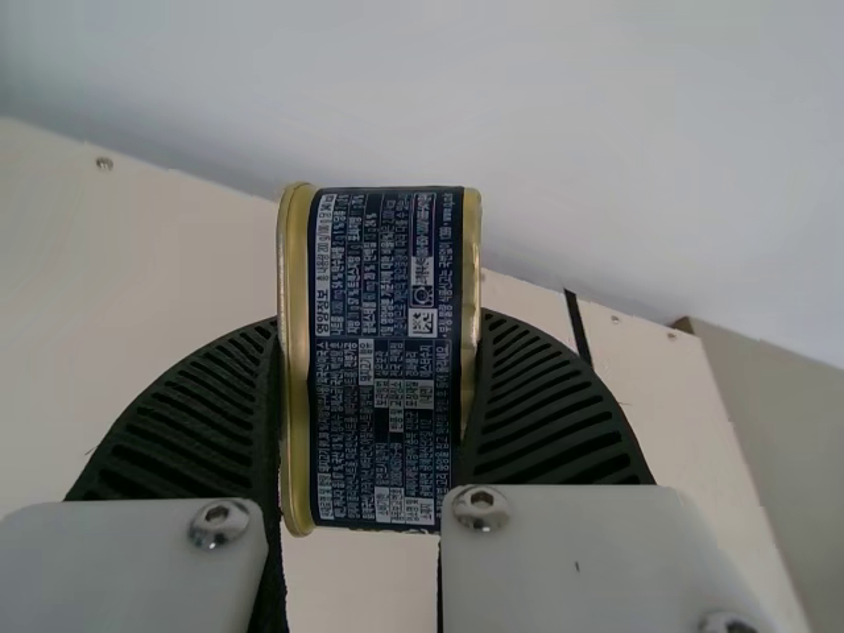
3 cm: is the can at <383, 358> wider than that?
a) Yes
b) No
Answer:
a
